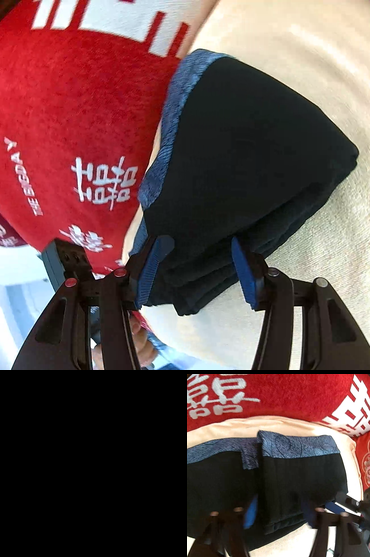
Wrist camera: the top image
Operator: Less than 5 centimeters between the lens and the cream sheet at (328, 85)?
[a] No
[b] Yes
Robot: a
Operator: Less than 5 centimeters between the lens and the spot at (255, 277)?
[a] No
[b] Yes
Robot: a
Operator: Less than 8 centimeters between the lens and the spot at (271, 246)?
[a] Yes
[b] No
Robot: b
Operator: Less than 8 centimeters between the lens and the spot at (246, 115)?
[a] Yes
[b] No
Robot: b
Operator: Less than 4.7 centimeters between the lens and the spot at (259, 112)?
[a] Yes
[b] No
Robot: b
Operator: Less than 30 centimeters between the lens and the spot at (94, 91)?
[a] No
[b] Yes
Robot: b
